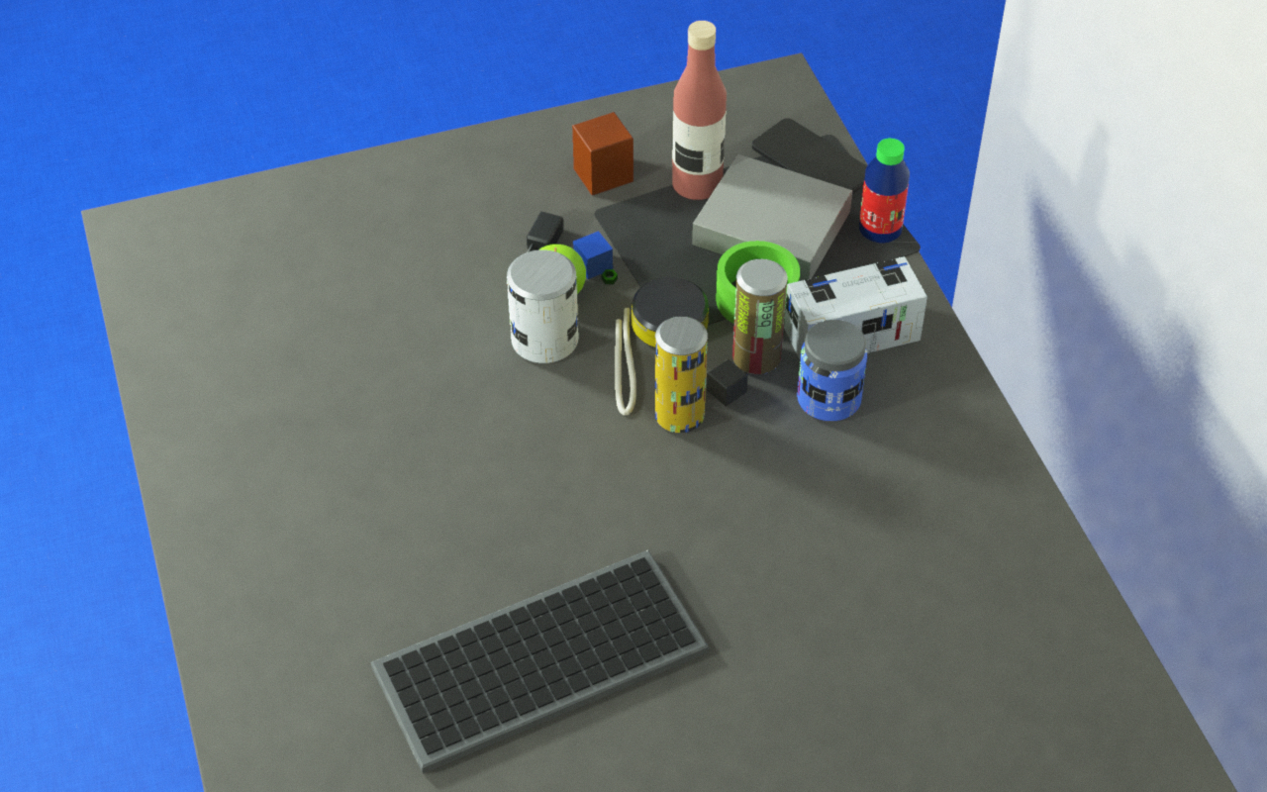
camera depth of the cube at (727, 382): 213 centimetres.
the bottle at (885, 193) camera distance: 225 centimetres.
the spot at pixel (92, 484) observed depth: 318 centimetres.
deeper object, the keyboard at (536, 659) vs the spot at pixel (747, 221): The spot at pixel (747, 221).
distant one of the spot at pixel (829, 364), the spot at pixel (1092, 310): The spot at pixel (1092, 310).
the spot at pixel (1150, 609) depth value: 262 centimetres.
